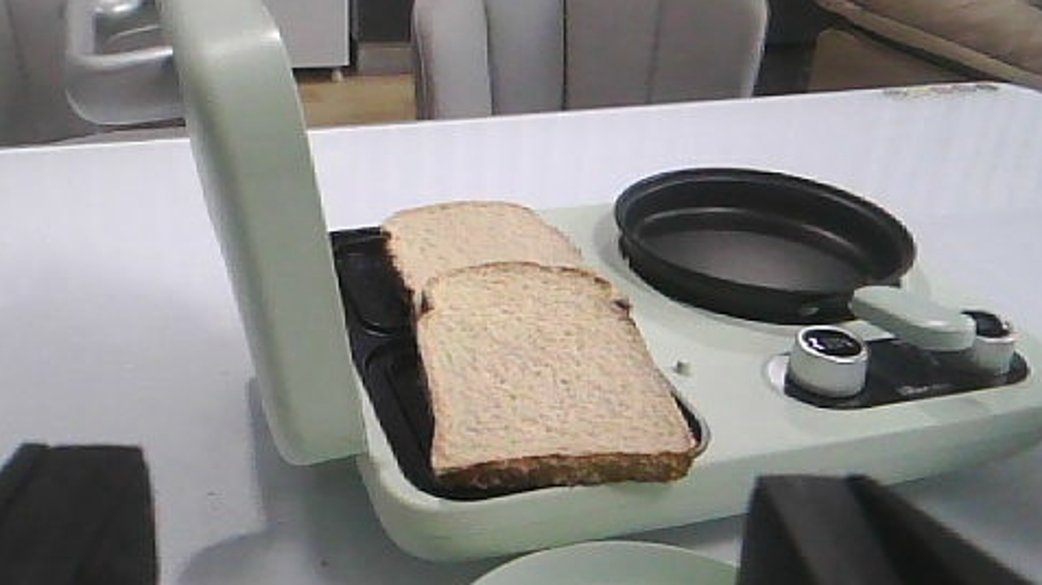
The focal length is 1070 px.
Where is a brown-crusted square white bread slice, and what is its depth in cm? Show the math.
Position in the image: (547, 385)
Endpoints: (426, 381), (655, 366)
Apparent size = sqrt((655 - 426)^2 + (381 - 366)^2) = 229 px
Actual size: about 10.2 cm
Distance from the camera = focal length * actual size / apparent size = 1070 * 10.2 / 229 = 47.7 cm
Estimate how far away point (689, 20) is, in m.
1.430
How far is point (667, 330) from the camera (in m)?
0.542
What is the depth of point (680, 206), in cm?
67.0
